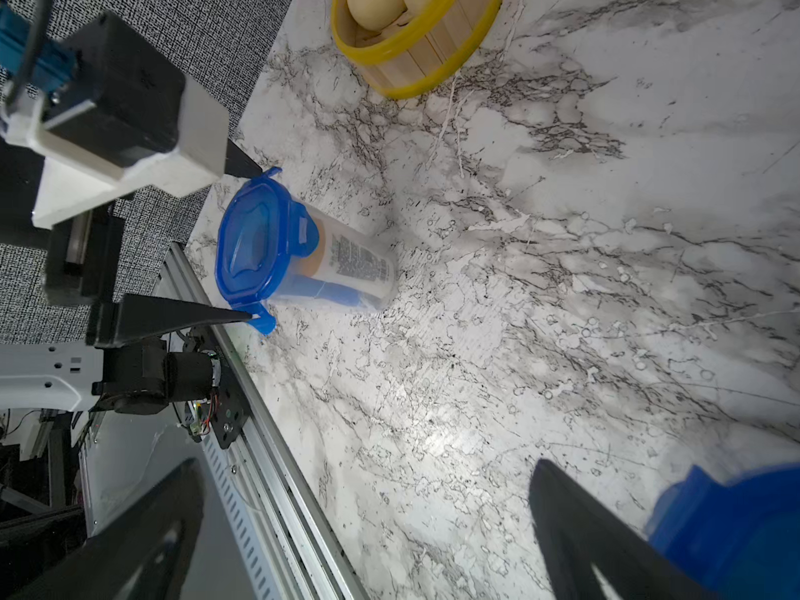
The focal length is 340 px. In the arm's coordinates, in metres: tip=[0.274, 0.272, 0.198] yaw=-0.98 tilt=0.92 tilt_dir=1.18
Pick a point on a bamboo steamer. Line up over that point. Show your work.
Bamboo steamer: at (421, 58)
Spot straight below the gripper: (525, 424)
Gap right in the image ~ -0.049 m
Gap up in the image ~ 0.297 m
Image right, in the arm's axes = (cos(yaw), sin(yaw)) = (cos(-0.98), sin(-0.98)) = (0.557, -0.830)
Image up, in the arm's axes = (-sin(yaw), cos(yaw)) = (0.830, 0.557)
Move = gap right * image right + gap up * image up = -0.049 * (0.557, -0.830) + 0.297 * (0.830, 0.557) = (0.219, 0.206) m
Goal = tip + move = (0.274, 0.272) + (0.219, 0.206) = (0.493, 0.478) m
Length of the move = sqrt(0.219**2 + 0.206**2) = 0.301 m
Already lined up (within 0.02 m)? 0.301 >= 0.02, so no
